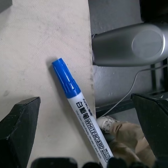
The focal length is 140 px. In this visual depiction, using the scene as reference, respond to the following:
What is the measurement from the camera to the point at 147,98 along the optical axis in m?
0.088

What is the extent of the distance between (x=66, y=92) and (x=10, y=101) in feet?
0.147

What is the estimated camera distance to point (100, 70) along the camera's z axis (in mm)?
840

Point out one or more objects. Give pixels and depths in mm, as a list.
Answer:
- whiteboard marker [77, 113]: 120 mm

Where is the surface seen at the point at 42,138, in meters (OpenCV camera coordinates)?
(-0.037, 0.047, 0.117)

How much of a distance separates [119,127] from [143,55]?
2.050ft

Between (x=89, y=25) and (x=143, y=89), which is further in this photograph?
(x=143, y=89)

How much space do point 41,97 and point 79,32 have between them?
0.063 meters

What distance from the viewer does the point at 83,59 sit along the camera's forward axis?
0.121m

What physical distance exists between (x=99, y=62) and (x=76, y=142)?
26.0 cm

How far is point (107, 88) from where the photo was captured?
2.894ft

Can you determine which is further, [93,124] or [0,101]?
[93,124]

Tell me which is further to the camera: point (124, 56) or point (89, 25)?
point (124, 56)

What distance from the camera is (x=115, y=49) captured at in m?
0.314

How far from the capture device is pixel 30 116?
0.081 meters

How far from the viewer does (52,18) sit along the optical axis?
10.7 cm

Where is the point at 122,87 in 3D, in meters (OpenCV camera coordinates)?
(0.249, 0.024, 0.920)

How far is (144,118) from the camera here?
92 mm
